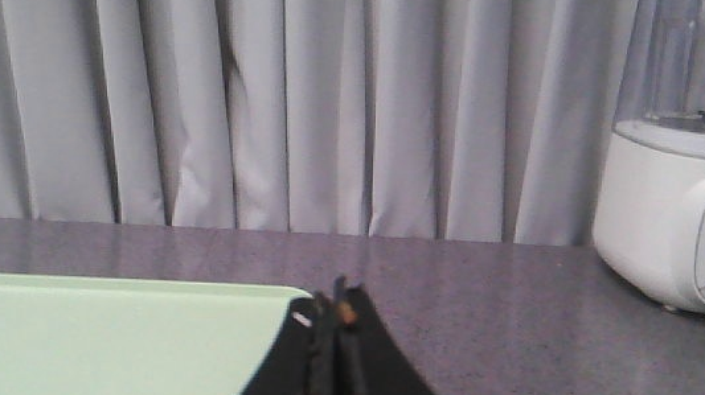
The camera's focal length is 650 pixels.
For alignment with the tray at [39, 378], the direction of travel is left.
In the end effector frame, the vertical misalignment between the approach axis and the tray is 25 centimetres down.
